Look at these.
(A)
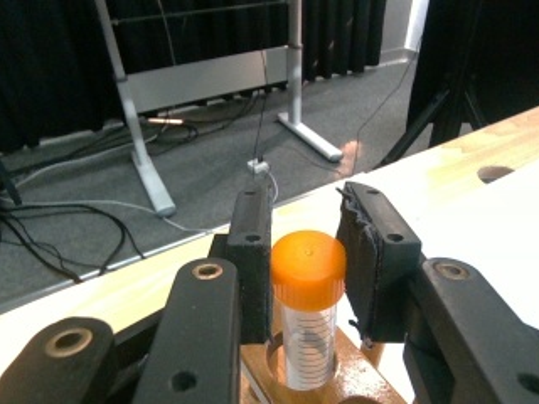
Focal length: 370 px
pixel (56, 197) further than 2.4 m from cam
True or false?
False.
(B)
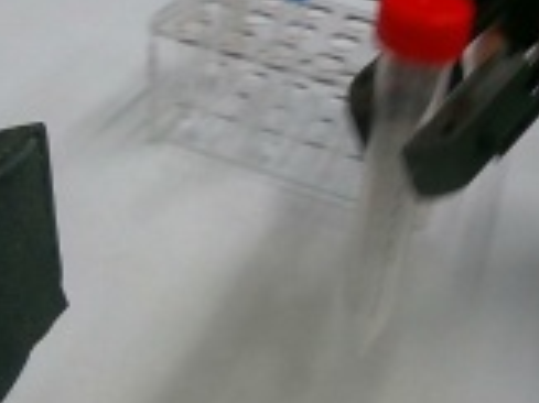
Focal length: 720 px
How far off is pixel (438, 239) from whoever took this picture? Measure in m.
Roughly 0.4 m from the viewpoint.
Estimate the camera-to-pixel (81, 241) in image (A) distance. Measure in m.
It's roughly 1.2 m from the lens.
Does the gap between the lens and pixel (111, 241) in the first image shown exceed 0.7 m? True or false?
True.
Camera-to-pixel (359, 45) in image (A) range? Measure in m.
It's roughly 2.3 m from the lens.
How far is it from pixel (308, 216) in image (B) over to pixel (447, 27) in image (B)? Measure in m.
Roughly 0.2 m.
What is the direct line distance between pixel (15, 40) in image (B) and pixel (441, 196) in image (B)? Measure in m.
That's roughly 0.4 m.
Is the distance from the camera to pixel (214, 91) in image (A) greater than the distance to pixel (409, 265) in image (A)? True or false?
True.
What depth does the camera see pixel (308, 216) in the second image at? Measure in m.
It's about 0.4 m away.
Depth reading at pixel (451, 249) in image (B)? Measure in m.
0.4 m, roughly.
